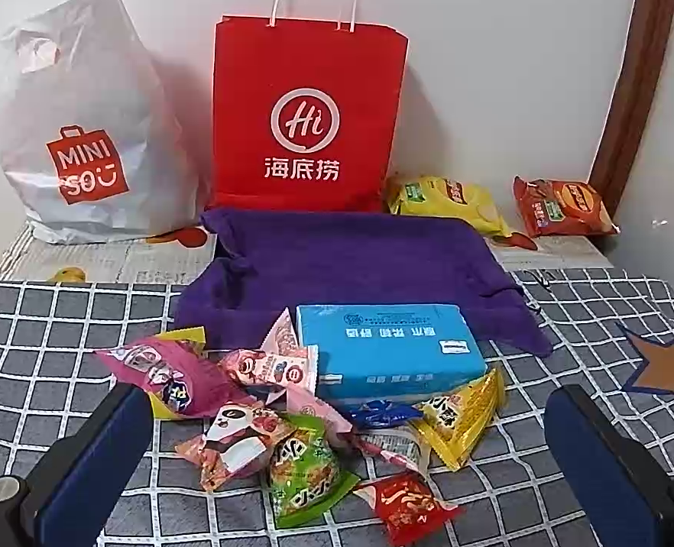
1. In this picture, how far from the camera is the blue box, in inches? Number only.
15.1
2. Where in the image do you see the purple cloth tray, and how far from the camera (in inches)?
(x=350, y=257), 23.1 in
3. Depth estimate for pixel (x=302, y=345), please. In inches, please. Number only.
15.0
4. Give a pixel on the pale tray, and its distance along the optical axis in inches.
Pale tray not found.
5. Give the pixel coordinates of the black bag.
Not in the image.
